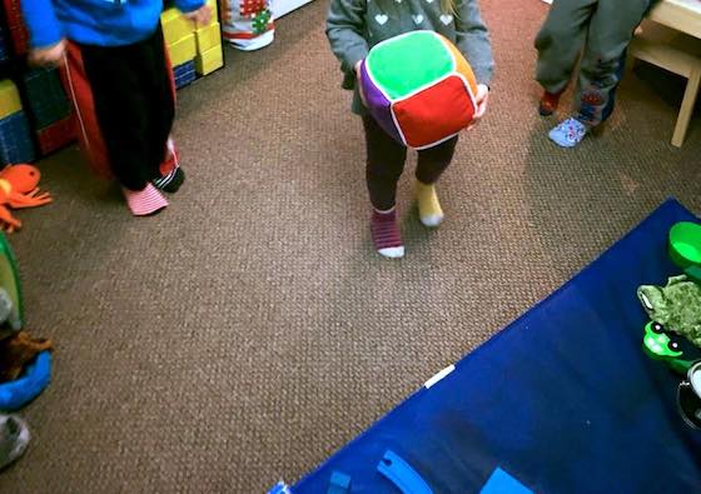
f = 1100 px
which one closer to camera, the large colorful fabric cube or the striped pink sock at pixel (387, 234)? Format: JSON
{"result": "large colorful fabric cube"}
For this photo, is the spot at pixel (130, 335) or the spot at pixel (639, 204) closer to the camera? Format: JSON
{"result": "spot at pixel (130, 335)"}
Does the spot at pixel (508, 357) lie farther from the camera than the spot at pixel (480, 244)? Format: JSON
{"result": false}
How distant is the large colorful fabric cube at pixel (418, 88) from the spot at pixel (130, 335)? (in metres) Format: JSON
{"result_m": 0.80}
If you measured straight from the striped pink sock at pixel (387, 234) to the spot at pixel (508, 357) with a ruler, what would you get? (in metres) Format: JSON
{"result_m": 0.46}
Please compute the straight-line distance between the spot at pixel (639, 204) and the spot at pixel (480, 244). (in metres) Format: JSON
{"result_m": 0.43}
